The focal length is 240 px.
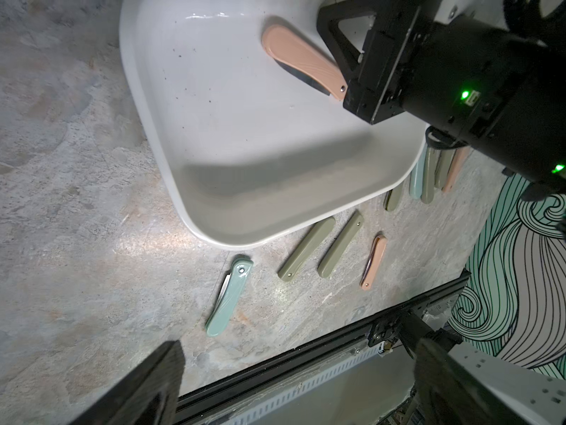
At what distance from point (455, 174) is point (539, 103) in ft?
1.086

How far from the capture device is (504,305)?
604mm

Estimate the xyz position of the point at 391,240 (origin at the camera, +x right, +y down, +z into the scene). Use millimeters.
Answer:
(189, 46, 400)

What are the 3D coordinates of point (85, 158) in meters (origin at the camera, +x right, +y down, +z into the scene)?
(-0.138, -0.035, 0.175)

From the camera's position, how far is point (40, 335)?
0.204 meters

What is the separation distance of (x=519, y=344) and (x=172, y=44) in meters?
0.919

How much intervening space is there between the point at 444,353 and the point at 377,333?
469mm

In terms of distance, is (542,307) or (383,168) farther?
(542,307)

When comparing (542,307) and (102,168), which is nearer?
(102,168)

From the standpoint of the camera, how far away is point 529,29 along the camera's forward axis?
0.428 ft

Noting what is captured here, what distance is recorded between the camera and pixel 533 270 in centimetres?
55.0

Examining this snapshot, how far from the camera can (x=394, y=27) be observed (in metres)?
0.136

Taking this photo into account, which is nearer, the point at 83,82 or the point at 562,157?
the point at 562,157

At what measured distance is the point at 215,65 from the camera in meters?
0.187

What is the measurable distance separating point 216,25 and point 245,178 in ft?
0.365

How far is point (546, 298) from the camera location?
0.534 m

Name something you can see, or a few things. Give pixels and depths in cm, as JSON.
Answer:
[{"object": "fruit knife", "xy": [299, 55], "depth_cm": 20.3}]

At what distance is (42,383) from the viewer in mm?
220
